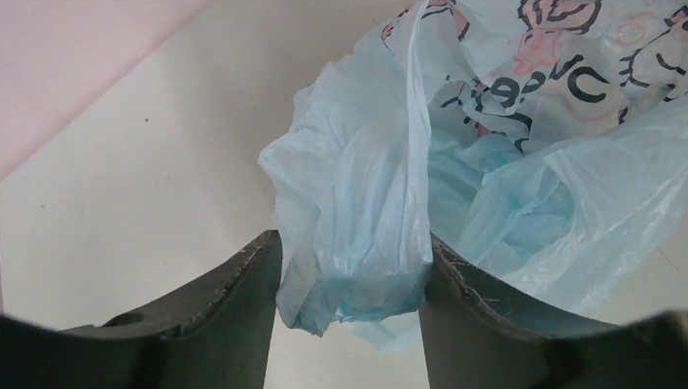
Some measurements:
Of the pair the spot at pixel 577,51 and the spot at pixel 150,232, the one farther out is the spot at pixel 150,232.
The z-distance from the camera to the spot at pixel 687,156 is 0.197 meters.
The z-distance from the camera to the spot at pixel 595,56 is 0.225 meters.
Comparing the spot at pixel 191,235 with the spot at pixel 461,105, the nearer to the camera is the spot at pixel 461,105.
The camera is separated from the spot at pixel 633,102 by 0.231 meters.
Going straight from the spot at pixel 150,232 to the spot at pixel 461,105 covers 0.404 meters.
